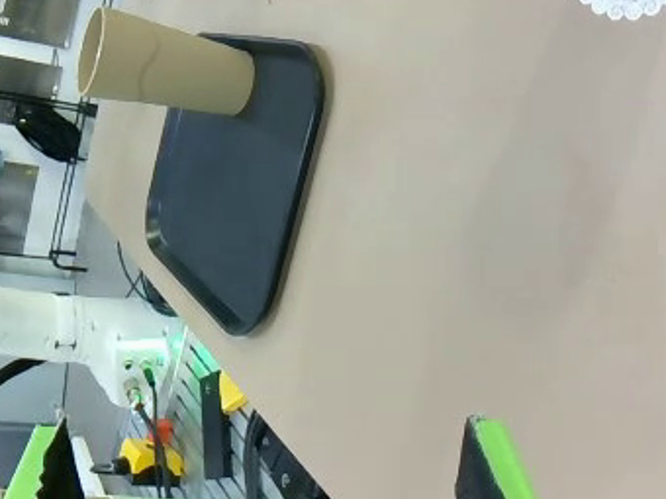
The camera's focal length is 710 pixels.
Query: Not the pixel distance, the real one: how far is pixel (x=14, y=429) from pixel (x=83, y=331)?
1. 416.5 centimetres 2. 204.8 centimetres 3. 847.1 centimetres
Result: 1
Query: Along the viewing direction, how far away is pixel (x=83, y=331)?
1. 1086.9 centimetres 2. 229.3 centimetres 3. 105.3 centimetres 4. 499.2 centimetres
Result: 3
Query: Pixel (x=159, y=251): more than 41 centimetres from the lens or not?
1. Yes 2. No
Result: 1
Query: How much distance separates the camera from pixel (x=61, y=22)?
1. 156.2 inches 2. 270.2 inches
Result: 1
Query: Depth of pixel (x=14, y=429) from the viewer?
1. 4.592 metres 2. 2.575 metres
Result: 1
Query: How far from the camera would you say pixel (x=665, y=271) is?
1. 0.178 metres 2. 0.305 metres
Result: 2
